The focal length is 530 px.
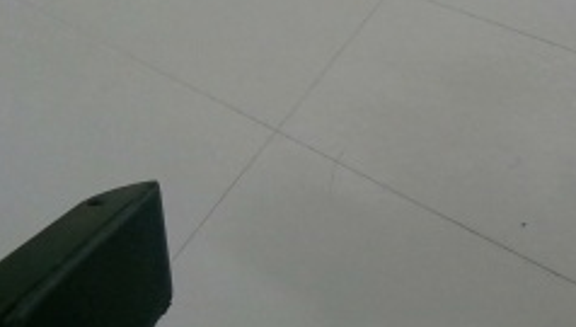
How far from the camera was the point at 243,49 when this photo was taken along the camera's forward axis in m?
0.254

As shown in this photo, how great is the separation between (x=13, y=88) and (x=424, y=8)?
202mm

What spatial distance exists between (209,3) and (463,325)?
0.197 metres

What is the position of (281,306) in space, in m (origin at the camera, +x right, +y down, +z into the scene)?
(-0.001, 0.051, 0.189)

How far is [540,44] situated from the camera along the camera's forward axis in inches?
8.38

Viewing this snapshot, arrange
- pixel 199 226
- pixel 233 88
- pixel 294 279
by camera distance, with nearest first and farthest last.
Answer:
pixel 294 279
pixel 199 226
pixel 233 88

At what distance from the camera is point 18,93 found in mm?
276

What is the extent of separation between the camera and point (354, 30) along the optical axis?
24.3 cm

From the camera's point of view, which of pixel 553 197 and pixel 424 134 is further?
pixel 424 134

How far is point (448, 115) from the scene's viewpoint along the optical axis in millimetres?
208

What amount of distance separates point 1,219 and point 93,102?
2.47 inches

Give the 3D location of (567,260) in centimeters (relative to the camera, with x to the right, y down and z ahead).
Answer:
(9.6, 3.3, 16.8)

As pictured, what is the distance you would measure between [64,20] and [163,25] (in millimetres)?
58

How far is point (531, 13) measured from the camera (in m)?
0.222

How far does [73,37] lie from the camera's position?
287 millimetres

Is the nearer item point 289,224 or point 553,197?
point 553,197

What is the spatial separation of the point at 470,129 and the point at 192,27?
0.479 ft

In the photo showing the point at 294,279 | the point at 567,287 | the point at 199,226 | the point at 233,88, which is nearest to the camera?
the point at 567,287

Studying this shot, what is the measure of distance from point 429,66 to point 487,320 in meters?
0.110

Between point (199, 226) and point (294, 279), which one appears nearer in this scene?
point (294, 279)

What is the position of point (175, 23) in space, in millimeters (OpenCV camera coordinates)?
(-54, -70, 274)

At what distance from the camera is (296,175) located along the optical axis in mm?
213

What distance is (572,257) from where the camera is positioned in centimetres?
16.8
